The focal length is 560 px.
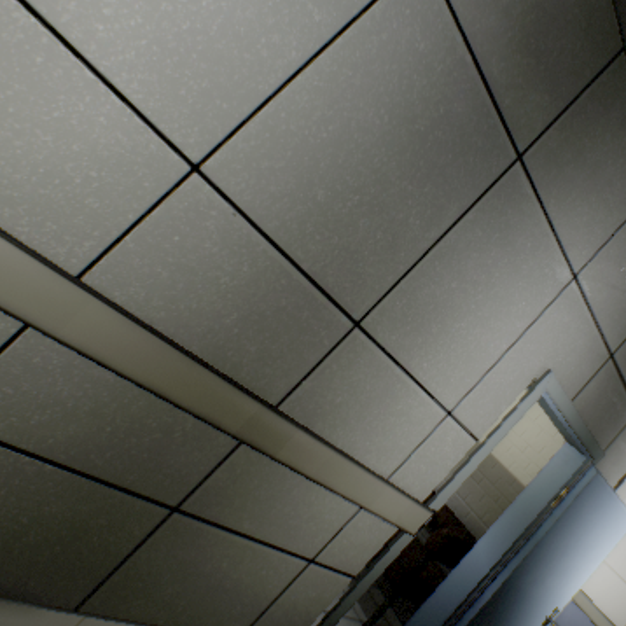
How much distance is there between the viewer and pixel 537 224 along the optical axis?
251cm

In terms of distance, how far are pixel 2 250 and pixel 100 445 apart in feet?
2.53

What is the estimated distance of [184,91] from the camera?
1.62 m

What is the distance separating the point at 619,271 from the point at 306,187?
2.12 m

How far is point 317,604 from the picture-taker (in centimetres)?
313

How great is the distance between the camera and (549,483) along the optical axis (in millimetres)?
3979

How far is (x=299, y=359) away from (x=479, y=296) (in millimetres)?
926

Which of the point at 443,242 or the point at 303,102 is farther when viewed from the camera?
the point at 443,242

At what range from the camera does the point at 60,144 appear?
1.57 metres

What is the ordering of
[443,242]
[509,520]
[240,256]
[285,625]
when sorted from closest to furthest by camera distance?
[240,256] < [443,242] < [285,625] < [509,520]

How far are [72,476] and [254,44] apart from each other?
153 centimetres

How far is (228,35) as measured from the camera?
1.59 meters

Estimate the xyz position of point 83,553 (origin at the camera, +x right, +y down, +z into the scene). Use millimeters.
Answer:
(-801, 858, 2261)

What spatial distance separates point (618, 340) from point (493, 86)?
212 cm

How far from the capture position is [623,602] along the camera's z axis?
264 inches

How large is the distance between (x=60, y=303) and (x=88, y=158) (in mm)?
417

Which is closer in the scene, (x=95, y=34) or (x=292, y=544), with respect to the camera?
(x=95, y=34)

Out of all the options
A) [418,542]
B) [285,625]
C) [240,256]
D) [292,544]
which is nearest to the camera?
[240,256]

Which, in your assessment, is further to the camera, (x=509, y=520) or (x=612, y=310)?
(x=509, y=520)

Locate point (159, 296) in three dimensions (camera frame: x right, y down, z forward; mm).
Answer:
(-468, -61, 1892)

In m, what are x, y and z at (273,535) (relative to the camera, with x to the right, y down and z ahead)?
(-0.15, 1.01, 2.70)

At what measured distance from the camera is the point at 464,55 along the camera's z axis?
192cm

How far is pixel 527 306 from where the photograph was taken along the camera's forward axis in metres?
2.77
